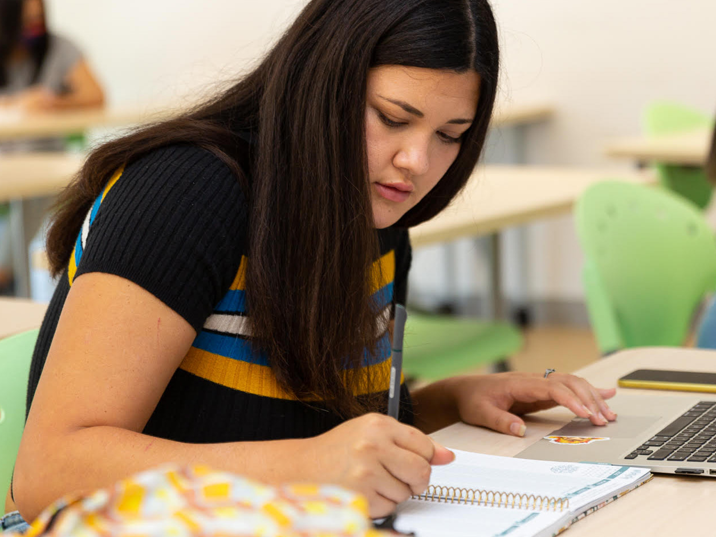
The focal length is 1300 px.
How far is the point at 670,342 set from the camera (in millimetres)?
2347

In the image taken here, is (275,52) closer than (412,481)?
No

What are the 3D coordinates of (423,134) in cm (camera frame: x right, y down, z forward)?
(6, -12, 112)

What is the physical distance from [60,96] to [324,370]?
4.72 metres

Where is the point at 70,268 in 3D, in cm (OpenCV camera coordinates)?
(-24, 0, 113)

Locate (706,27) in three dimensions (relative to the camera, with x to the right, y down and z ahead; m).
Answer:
(1.28, -0.89, 4.72)

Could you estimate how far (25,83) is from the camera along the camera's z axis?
5.79m

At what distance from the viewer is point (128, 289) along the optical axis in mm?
1015

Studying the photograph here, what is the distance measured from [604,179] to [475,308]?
8.46 ft

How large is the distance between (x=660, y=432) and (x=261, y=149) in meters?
0.45

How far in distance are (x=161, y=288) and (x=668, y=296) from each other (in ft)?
4.96

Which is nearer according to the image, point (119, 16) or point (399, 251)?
point (399, 251)

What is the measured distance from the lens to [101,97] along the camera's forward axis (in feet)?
18.6

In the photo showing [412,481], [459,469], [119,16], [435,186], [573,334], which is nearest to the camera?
[412,481]

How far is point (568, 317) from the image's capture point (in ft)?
16.8

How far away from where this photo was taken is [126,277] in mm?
1017

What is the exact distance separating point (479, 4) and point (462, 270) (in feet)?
13.8

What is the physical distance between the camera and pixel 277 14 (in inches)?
212

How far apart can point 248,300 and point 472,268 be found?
424 cm

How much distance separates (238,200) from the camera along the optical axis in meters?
1.11

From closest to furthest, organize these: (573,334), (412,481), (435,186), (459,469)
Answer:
(412,481) → (459,469) → (435,186) → (573,334)

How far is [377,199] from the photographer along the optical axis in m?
1.16
